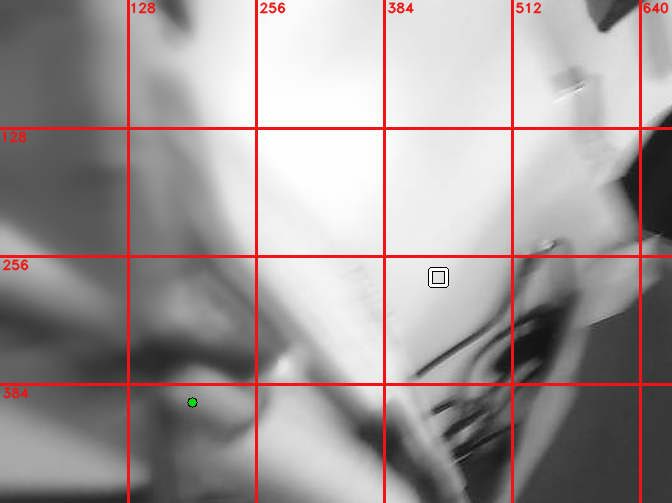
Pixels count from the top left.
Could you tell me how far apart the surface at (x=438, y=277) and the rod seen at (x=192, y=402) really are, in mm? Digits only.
303
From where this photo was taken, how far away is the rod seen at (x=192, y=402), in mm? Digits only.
89
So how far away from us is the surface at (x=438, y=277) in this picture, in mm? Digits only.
378
